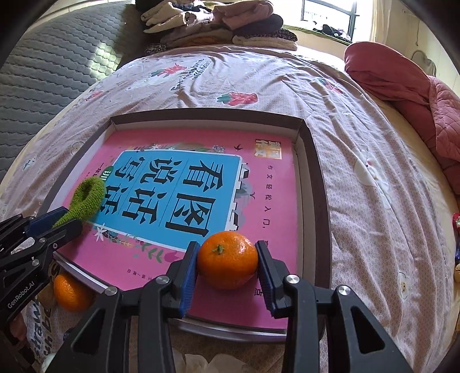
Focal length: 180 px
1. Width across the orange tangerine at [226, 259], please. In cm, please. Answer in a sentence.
Width-wise, the orange tangerine at [226, 259] comes in at 4 centimeters.
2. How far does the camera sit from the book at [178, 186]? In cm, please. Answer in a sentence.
The camera is separated from the book at [178, 186] by 17 centimeters.
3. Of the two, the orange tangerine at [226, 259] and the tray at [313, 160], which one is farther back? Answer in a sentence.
In terms of distance to the camera, between the orange tangerine at [226, 259] and the tray at [313, 160] the larger belongs to the tray.
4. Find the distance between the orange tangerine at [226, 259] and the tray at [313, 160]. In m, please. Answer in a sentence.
Between the orange tangerine at [226, 259] and the tray at [313, 160], the distance is 0.13 meters.
